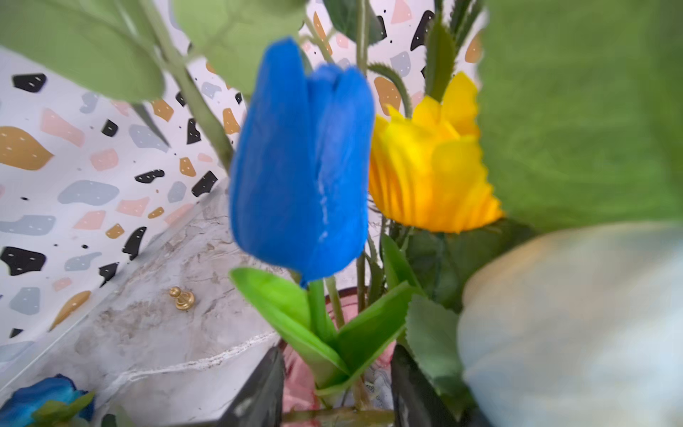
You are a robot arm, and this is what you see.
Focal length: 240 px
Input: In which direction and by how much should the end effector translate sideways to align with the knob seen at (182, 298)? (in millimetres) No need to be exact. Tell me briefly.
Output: Probably 221 millimeters left.
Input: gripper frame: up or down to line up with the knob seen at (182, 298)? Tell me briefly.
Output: It's down.
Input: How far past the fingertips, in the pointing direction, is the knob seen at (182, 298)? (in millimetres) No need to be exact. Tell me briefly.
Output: 196 millimeters or so.
